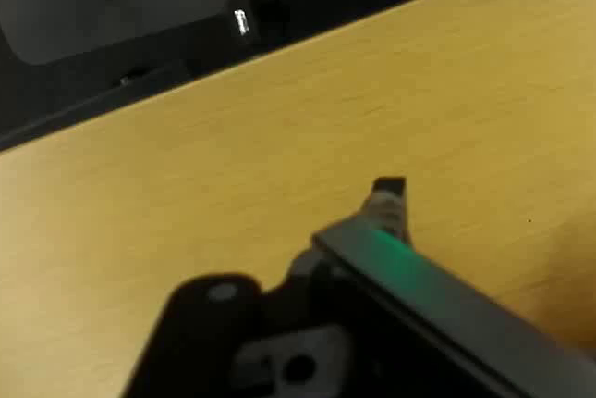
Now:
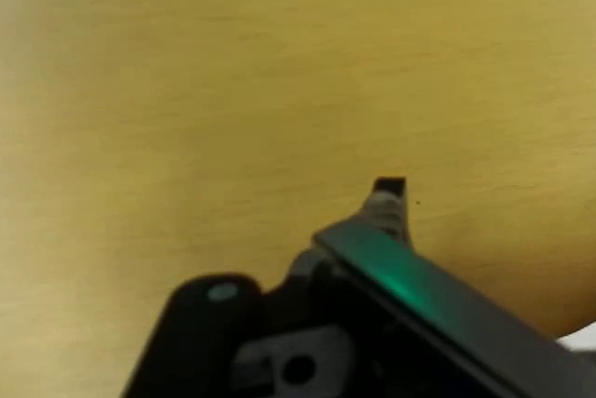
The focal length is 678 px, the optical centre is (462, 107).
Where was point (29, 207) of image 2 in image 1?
hidden
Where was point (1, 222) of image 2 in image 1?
hidden
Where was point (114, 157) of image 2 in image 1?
[276, 223]
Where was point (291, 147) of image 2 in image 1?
[417, 191]
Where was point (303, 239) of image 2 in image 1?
hidden
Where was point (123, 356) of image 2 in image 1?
hidden
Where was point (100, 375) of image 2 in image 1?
out of view
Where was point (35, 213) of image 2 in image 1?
hidden
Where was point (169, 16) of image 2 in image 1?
[306, 103]
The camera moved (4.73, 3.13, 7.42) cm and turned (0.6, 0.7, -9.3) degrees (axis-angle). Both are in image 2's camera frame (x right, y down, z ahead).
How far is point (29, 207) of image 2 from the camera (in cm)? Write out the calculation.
Match in image 1: hidden, so can't triangulate
Estimated depth ≈ 35.3 cm
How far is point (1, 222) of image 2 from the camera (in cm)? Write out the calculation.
Match in image 1: hidden, so can't triangulate
Estimated depth ≈ 35.4 cm
